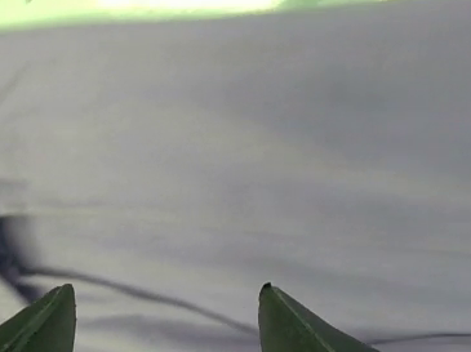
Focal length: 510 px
I'm aiming for the cloth located at 368,157: left or right from here? Answer: With the gripper as reference, the cloth located at 368,157 sits to the right.
Does the TCP fall short of the cloth located at 368,157 after 30 millimetres along its heading? True or false? Answer: True.
